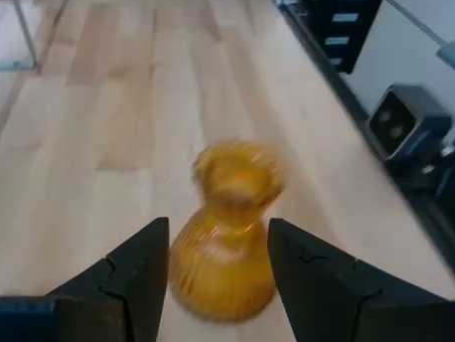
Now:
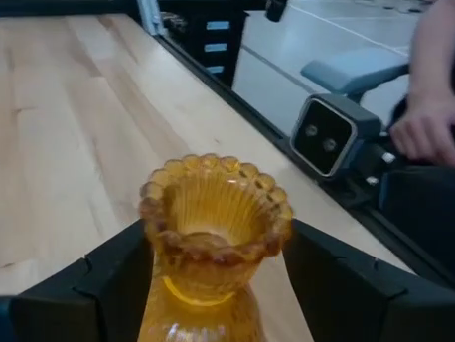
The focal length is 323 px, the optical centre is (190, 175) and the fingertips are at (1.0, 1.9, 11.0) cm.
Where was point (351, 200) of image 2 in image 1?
[408, 184]
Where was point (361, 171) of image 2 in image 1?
[420, 160]
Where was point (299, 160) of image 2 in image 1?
[371, 141]
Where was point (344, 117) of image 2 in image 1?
[410, 110]
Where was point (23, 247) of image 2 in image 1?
[144, 159]
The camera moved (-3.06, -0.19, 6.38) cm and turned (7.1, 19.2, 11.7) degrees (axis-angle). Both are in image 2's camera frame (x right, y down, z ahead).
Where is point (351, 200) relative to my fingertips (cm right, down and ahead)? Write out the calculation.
Same point in image 1: (408, 184)
Lens distortion: small
With the camera's turn undone = (408, 184) rotated by (-7.1, -19.2, -11.7) degrees = (278, 192)
Disparity in x = 278 - 351 = -73 px
Pixels from centre = 278 - 190 = 88 px
Depth = (focal length * move right - pixels from centre * move ahead) / disparity = (323 * (-3.06) - 88 * 6.38) / (-73) = (-988.38 - 561.44) / (-73) = -1549.82 / (-73) = 21.2 cm
Right of the camera = (x - centre x) * depth / focal length = (351 - 190) * 21.2 / 323 = 10.6 cm
Down from the camera = (y - centre y) * depth / focal length = (200 - 175) * 21.2 / 323 = 1.6 cm
Offset = (right, down, depth) - fingertips = (10.6, 1.6, 21.2) - (1.0, 1.9, 11.0) = (9.6, -0.3, 10.2) cm
Between the fingers? no
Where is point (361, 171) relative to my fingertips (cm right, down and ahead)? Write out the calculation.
Same point in image 1: (420, 160)
Lens distortion: small
With the camera's turn undone = (420, 160) rotated by (-7.1, -19.2, -11.7) degrees = (281, 170)
Disparity in x = 281 - 361 = -80 px
Pixels from centre = 281 - 190 = 91 px
Depth = (focal length * move right - pixels from centre * move ahead) / disparity = (323 * (-3.06) - 91 * 6.38) / (-80) = (-988.38 - 580.58) / (-80) = -1568.96 / (-80) = 19.6 cm
Right of the camera = (x - centre x) * depth / focal length = (361 - 190) * 19.6 / 323 = 10.4 cm
Down from the camera = (y - centre y) * depth / focal length = (171 - 175) * 19.6 / 323 = -0.2 cm
Offset = (right, down, depth) - fingertips = (10.4, -0.2, 19.6) - (1.0, 1.9, 11.0) = (9.4, -2.1, 8.6) cm
Between the fingers? no
